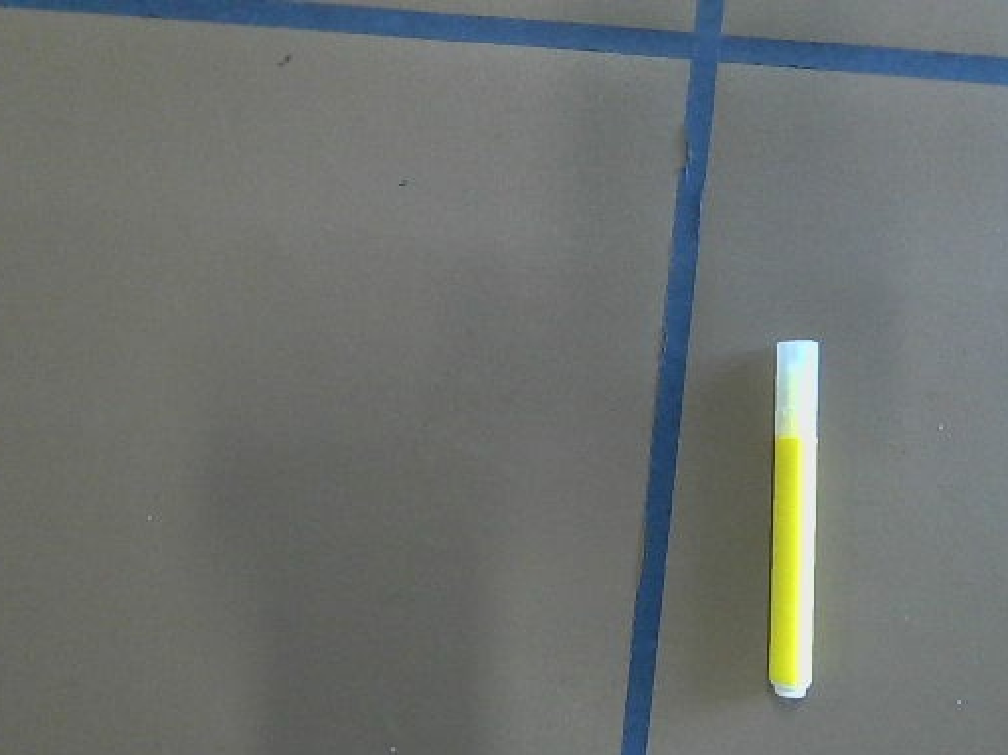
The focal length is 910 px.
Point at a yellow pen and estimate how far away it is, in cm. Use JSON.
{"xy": [791, 663], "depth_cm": 34.1}
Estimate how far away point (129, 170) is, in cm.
35.3
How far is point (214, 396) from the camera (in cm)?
35.5
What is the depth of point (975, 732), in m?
0.349
